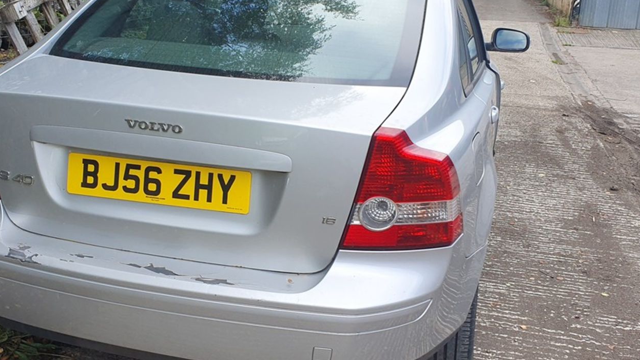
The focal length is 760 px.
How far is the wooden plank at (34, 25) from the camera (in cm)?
498.4
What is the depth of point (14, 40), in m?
4.820
